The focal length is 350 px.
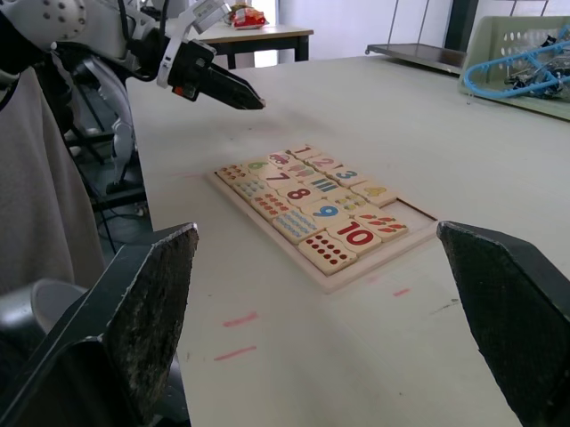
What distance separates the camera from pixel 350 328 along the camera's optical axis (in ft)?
0.635

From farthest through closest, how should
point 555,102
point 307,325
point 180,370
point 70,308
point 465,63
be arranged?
point 465,63, point 555,102, point 307,325, point 180,370, point 70,308

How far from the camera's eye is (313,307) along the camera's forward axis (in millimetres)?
208

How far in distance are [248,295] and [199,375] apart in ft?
0.188

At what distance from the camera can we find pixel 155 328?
0.071 meters

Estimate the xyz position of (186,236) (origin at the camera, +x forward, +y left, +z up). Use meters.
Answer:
(0.092, 0.026, -0.006)

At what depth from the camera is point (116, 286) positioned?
0.207 ft

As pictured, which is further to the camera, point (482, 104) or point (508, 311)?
point (482, 104)

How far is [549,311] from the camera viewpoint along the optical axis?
0.197 ft

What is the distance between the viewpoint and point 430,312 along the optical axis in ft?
0.657

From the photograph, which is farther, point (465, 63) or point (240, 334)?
point (465, 63)

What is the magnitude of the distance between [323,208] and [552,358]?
0.764 feet

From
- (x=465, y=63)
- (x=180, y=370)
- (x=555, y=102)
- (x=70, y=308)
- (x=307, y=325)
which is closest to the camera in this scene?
(x=70, y=308)

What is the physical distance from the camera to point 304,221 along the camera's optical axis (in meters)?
0.276

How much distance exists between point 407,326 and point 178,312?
0.149m

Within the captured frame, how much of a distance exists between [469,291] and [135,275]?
0.254 feet

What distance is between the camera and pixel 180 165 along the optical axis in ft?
1.251

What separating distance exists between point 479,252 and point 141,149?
42.1 cm

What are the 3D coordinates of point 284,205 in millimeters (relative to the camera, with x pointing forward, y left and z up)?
(297, 0, 7)

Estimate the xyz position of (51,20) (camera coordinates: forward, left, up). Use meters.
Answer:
(0.326, 0.222, 0.184)

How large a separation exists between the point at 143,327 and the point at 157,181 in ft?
1.021

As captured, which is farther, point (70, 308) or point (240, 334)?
point (240, 334)

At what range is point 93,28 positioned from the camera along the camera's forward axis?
35.3 cm
